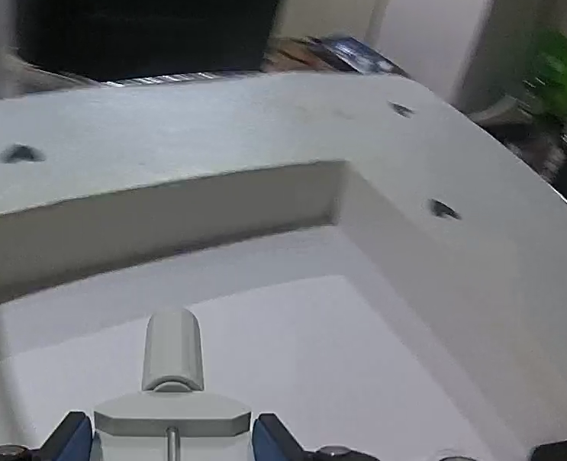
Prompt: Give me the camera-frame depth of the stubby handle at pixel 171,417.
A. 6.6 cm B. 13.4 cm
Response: B. 13.4 cm

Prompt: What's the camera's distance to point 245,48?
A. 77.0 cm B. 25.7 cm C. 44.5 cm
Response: A. 77.0 cm

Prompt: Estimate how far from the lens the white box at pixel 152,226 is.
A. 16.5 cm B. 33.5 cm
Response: B. 33.5 cm

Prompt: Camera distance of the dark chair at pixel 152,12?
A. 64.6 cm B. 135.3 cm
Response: A. 64.6 cm

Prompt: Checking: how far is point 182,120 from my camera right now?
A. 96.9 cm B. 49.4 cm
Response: B. 49.4 cm

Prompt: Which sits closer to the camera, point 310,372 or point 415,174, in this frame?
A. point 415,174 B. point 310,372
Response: B. point 310,372

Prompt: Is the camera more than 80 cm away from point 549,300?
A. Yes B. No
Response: B. No

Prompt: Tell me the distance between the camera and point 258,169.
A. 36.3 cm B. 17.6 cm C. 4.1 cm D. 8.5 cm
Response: A. 36.3 cm

